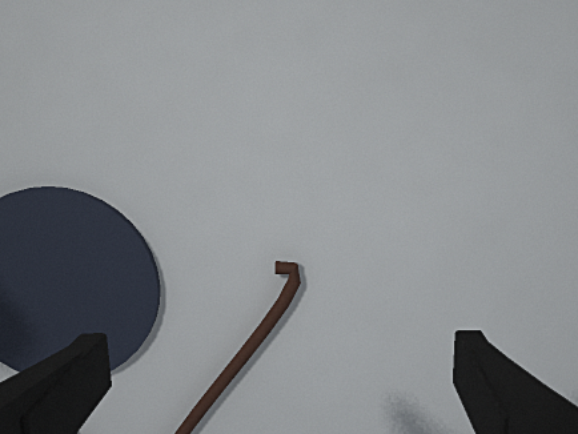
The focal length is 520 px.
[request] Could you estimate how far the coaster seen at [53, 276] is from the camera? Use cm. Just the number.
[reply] 24.3
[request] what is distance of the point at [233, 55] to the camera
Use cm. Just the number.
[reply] 21.9
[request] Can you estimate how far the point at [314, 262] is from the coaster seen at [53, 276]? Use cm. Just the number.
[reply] 11.8
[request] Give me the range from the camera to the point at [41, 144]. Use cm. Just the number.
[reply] 23.4
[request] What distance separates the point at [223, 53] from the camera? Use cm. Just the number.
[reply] 22.0
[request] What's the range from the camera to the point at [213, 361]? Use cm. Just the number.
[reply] 25.1
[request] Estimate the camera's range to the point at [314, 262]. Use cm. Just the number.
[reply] 23.7
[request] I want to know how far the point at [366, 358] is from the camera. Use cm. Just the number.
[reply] 24.6
